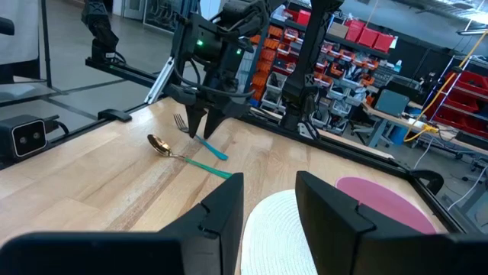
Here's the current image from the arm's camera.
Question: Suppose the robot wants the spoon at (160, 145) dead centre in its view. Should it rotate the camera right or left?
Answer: Left.

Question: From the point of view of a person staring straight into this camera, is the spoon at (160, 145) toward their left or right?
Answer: Right.

